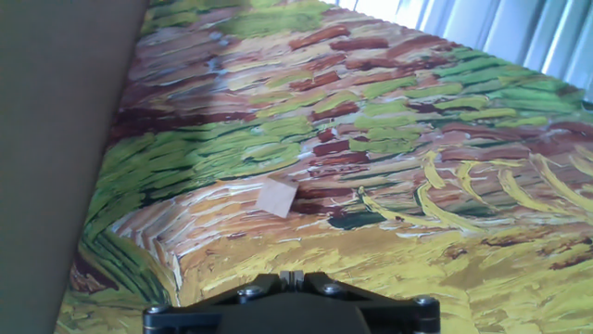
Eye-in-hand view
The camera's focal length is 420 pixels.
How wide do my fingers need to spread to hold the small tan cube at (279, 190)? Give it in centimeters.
3.0 cm
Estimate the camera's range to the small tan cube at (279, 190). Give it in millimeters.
381 mm
